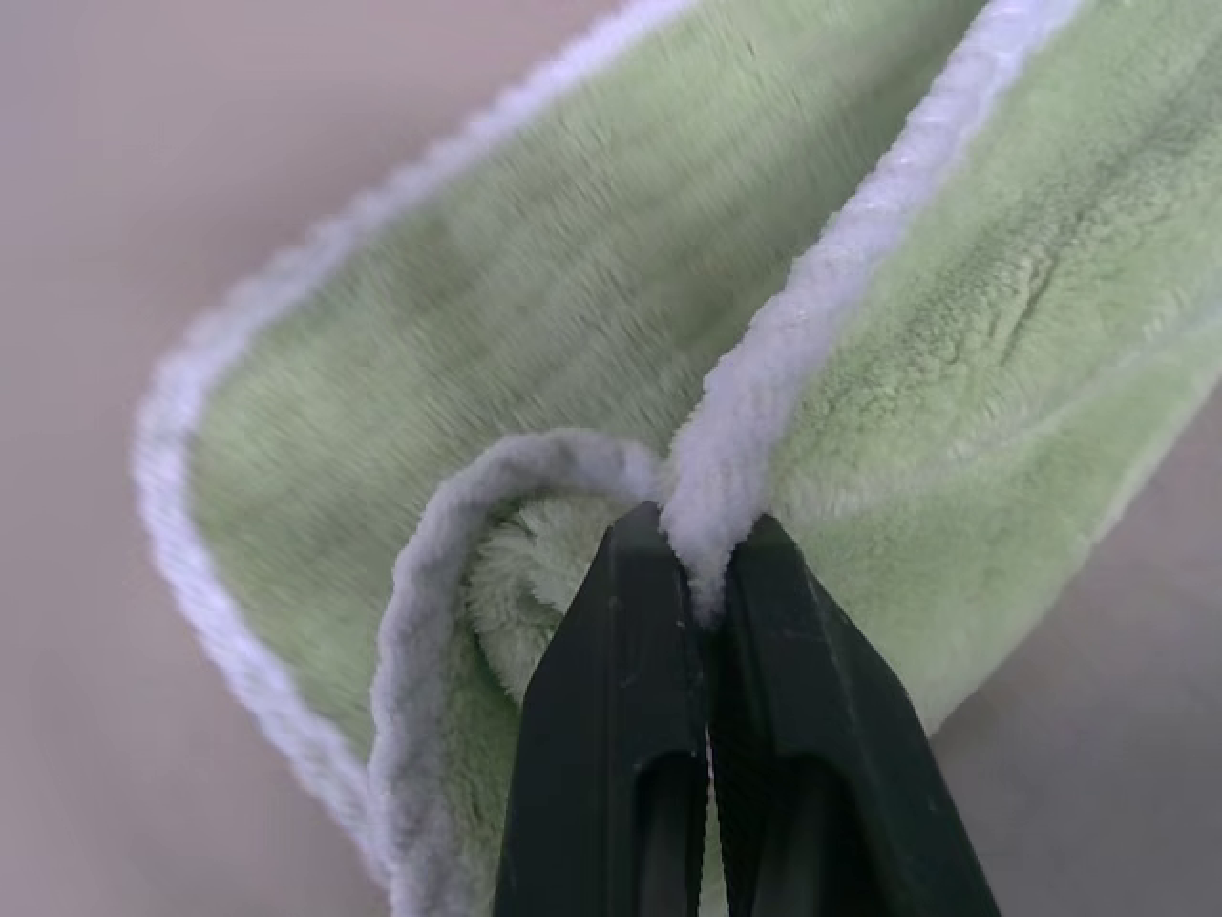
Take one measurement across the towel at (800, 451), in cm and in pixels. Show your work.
Physical size ≈ 14.4 cm
Edge pixels: (530, 78), (972, 687)
Size in the image = √((972 − 530)² + (687 − 78)²) = 752 px
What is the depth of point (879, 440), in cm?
10.4
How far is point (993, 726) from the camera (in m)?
0.117
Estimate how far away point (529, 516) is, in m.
0.110
